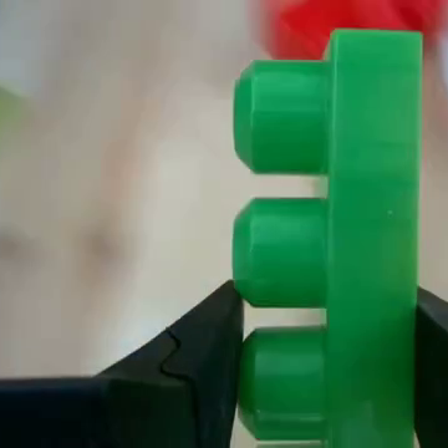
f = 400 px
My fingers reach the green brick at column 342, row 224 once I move 0.2 cm right, 2.8 cm up and 1.8 cm back.
